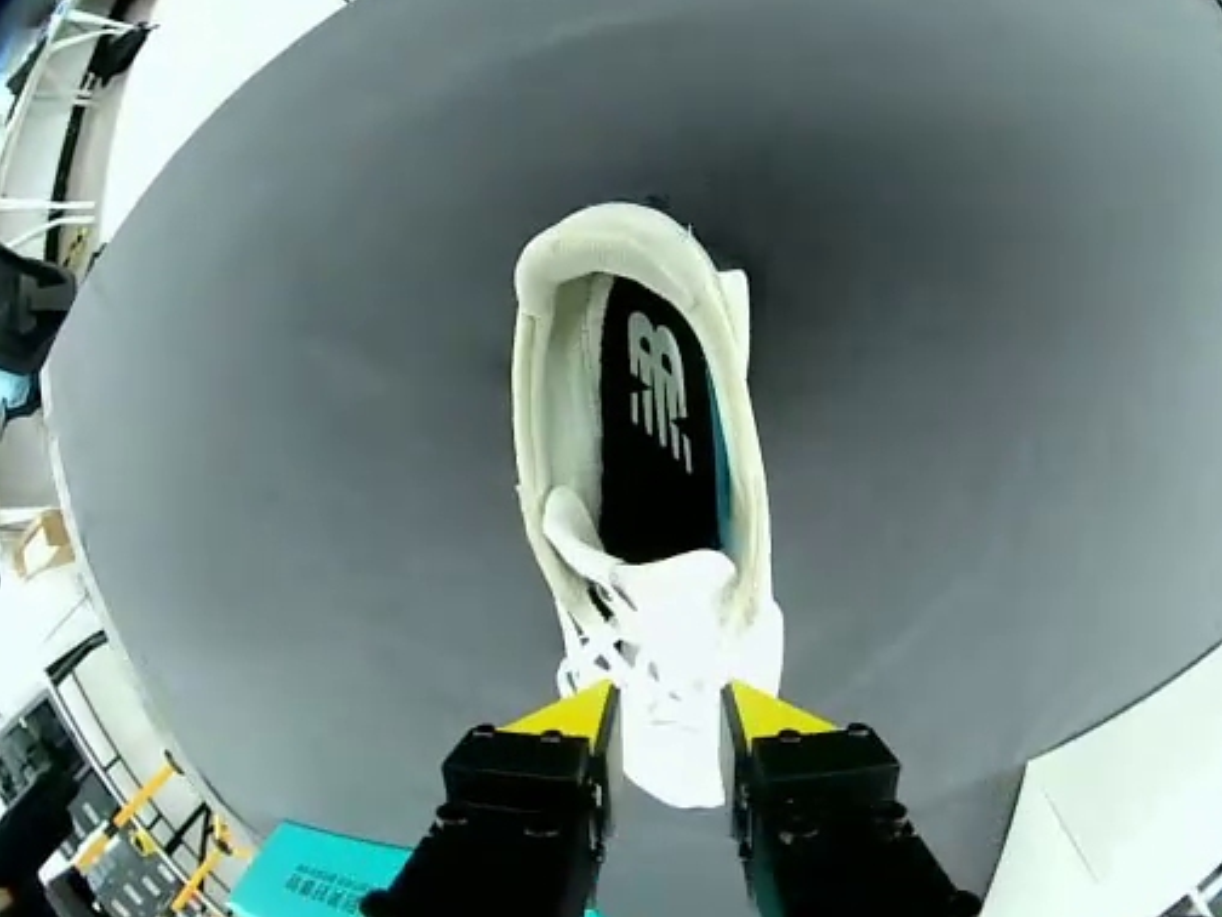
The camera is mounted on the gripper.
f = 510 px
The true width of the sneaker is 8 cm.
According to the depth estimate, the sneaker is 20 cm from the camera.
